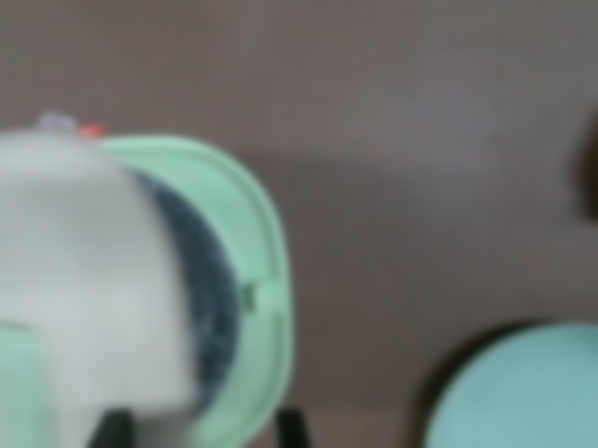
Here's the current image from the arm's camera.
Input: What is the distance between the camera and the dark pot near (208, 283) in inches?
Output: 10.1 inches
